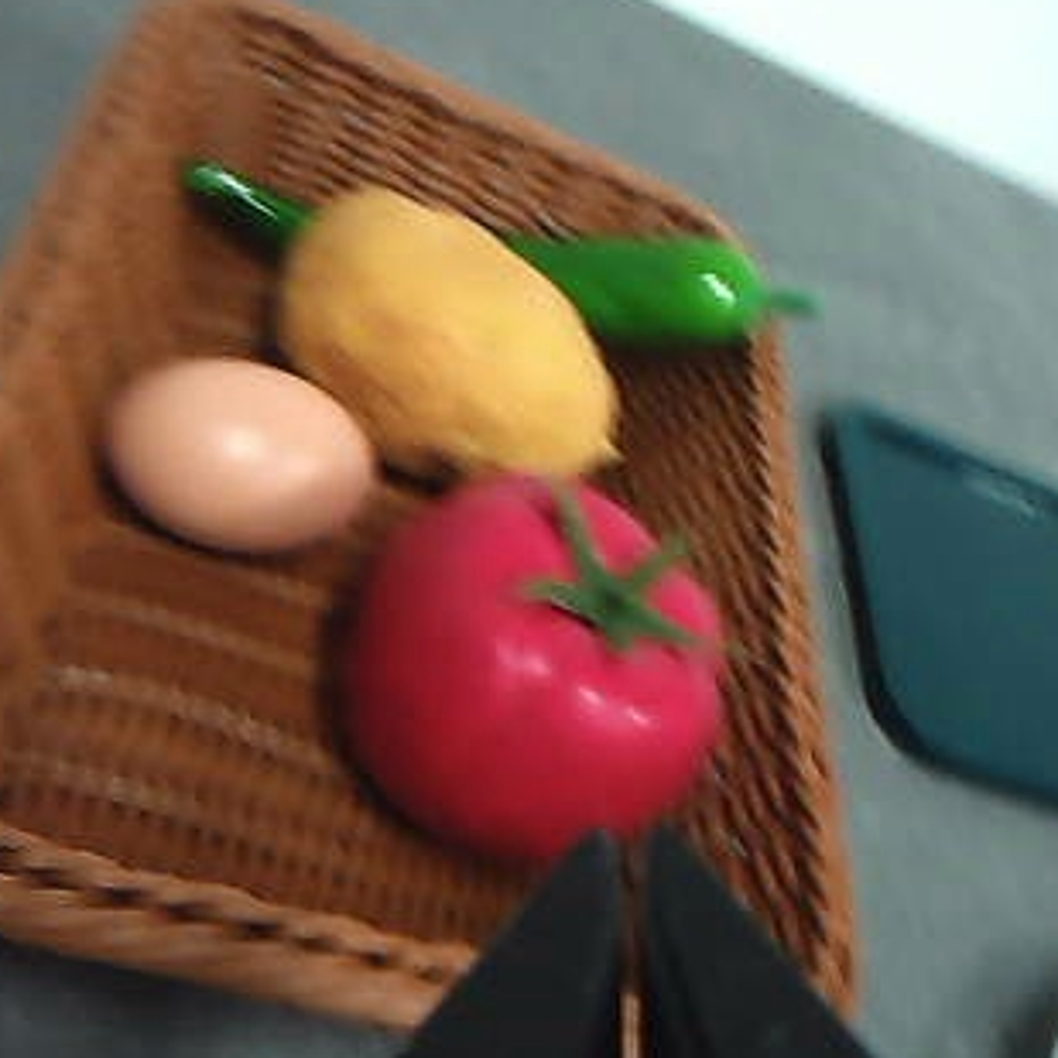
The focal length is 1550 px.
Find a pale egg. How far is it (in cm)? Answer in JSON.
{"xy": [237, 453], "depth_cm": 33.7}
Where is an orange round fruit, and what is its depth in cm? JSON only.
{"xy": [443, 330], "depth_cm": 37.3}
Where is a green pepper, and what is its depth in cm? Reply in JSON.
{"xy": [641, 282], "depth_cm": 43.5}
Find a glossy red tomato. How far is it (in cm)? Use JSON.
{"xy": [529, 672], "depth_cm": 29.9}
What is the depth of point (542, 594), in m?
0.30
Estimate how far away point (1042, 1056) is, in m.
0.41
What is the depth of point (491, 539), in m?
0.31
